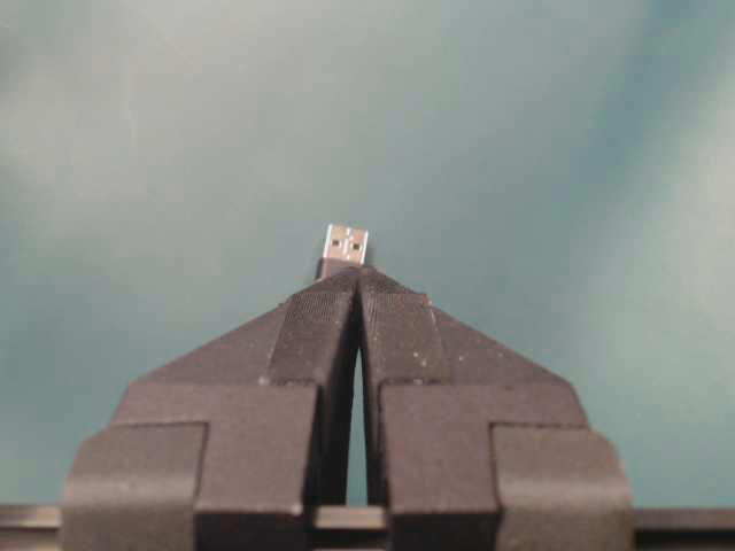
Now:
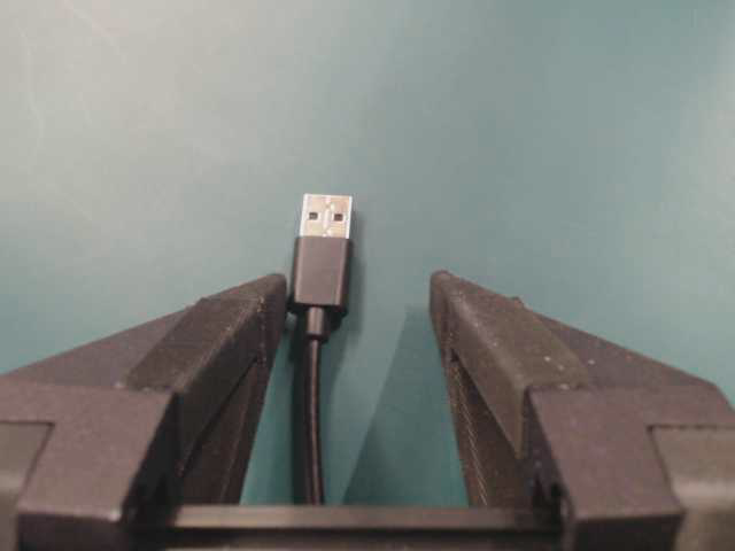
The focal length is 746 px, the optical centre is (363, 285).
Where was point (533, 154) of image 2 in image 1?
[558, 220]
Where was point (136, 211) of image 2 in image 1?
[239, 205]
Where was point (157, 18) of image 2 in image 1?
[282, 56]
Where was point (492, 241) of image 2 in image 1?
[517, 283]
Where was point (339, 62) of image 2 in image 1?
[418, 118]
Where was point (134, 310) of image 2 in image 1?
[227, 284]
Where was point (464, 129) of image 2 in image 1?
[508, 190]
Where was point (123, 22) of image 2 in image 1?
[254, 53]
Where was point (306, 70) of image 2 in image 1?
[391, 119]
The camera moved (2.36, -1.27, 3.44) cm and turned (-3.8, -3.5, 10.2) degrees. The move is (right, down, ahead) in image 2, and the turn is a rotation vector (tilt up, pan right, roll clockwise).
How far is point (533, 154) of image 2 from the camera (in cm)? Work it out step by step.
Match in image 1: (558, 220)
Lens distortion: small
Corrected for the turn = (558, 220) rotated by (3.8, 3.5, -10.2) degrees = (590, 130)
Disparity in x = 590 - 533 = 57 px
Pixels from centre = 590 - 363 = 227 px
Depth = (focal length * move right - pixels from centre * move ahead) / disparity = (746 * 2.36 - 227 * 3.44) / 57 = (1760.56 - 780.88) / 57 = 979.68 / 57 = 17.2 cm
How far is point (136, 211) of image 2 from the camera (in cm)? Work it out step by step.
Match in image 1: (239, 205)
Lens distortion: small
Corrected for the turn = (239, 205) rotated by (3.8, 3.5, -10.2) degrees = (268, 175)
Disparity in x = 268 - 136 = 132 px
Pixels from centre = 268 - 363 = -95 px
Depth = (focal length * move right - pixels from centre * move ahead) / disparity = (746 * 2.36 - (-95) * 3.44) / 132 = (1760.56 - (-326.8)) / 132 = 2087.36 / 132 = 15.8 cm
